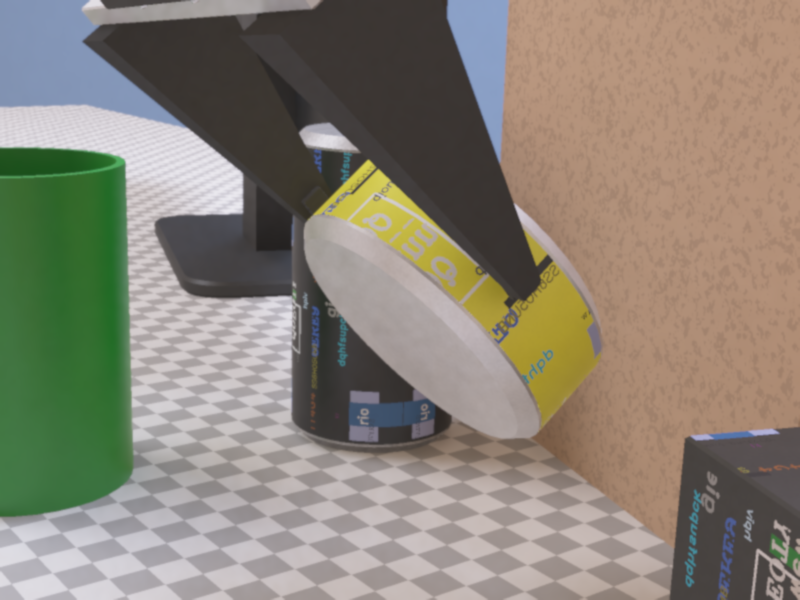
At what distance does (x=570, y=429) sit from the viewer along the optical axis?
455 mm

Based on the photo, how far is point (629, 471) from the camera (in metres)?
0.416

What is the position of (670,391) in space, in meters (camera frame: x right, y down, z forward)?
(0.088, 0.030, 0.389)

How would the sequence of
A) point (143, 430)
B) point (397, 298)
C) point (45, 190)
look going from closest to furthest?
point (397, 298), point (45, 190), point (143, 430)

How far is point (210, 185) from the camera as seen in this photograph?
3.570 ft

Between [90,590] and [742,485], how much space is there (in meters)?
0.200

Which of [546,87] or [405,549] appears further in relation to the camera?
[546,87]

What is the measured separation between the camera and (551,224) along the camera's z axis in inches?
18.11

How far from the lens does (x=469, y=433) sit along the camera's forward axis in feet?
1.609

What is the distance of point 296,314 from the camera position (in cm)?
46.8

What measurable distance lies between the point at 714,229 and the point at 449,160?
5.28 inches

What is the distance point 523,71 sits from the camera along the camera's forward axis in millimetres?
475

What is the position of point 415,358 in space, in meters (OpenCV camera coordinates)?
(0.004, 0.016, 0.335)

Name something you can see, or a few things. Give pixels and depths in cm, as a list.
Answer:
- can (453,309): 28.8 cm

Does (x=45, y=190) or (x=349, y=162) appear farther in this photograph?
(x=349, y=162)

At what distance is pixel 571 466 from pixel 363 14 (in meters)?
0.263

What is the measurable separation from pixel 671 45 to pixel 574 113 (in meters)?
0.066

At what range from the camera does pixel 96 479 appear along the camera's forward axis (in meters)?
0.414
